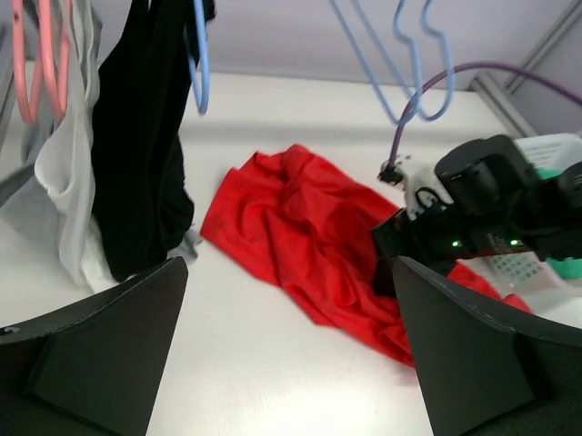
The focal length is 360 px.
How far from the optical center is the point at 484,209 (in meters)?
0.326

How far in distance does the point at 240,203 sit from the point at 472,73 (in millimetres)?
750

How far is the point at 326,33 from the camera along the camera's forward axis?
0.713 m

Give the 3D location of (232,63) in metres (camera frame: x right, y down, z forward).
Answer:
(-0.122, -0.324, 0.716)

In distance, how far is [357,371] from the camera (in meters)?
0.434

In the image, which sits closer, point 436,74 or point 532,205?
point 532,205

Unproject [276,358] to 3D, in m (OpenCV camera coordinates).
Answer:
(-0.019, 0.159, 0.419)

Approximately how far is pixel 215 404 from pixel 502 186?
356 mm

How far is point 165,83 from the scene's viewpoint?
0.254 meters

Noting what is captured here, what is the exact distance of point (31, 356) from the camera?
6.3 centimetres

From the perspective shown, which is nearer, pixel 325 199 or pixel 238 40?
pixel 325 199

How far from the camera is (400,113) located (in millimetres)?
768

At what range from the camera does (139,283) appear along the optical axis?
0.110m

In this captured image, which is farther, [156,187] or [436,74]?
[436,74]

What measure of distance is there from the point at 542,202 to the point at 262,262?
31.3cm

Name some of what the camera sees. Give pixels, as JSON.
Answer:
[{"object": "blue hanger", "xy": [202, 64]}]

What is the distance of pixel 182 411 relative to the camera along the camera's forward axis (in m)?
0.367

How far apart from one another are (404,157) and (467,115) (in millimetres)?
533
